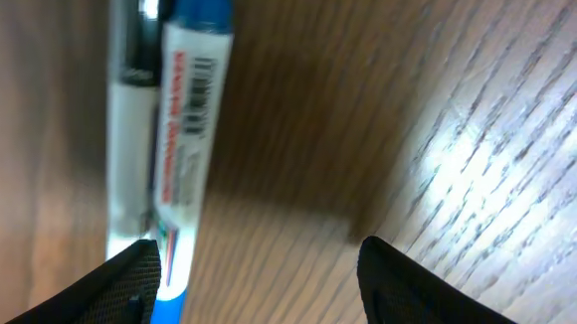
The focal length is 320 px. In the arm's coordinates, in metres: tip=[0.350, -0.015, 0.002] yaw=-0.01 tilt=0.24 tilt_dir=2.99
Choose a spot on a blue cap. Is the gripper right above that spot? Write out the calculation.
Blue cap: at (203, 9)
Spot straight below the gripper: (266, 229)
Gap right in the image ≈ -0.015 m
Gap up in the image ≈ 0.068 m
Image right, in the arm's axes = (cos(yaw), sin(yaw)) = (cos(-0.01), sin(-0.01)) = (1.000, -0.010)
Image up, in the arm's axes = (-sin(yaw), cos(yaw)) = (0.010, 1.000)
Move = gap right × image right + gap up × image up = -0.015 × (1.000, -0.010) + 0.068 × (0.010, 1.000) = (-0.014, 0.068) m
Target = tip + move = (0.350, -0.015) + (-0.014, 0.068) = (0.336, 0.053) m
Distance to move = √((-0.014)² + 0.068²) = 0.069 m
Lined up (within 0.02 m)? 0.069 ≥ 0.02, so no
